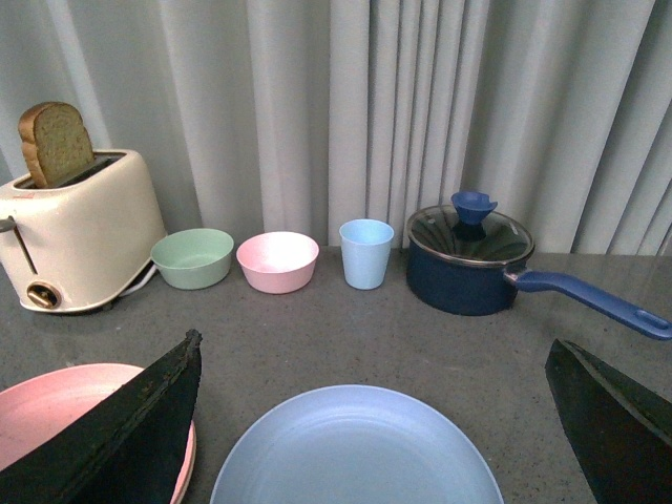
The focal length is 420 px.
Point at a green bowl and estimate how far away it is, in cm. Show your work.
Pixel: (191, 257)
Edge pixels: (155, 262), (231, 256)
Apparent size = sqrt((231 - 155)**2 + (262 - 256)**2) = 76 px
Actual size ~ 10.9 cm
Depth = focal length * actual size / apparent size = 420 * 10.9 / 76 = 60.2 cm
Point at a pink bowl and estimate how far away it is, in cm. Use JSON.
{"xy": [278, 261], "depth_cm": 64.3}
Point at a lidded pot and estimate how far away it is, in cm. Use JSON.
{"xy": [469, 264], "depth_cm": 50.1}
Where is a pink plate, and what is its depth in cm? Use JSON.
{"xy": [53, 411], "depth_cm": 39.6}
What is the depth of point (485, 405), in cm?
42.5
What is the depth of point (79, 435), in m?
0.066
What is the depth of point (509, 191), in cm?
64.1
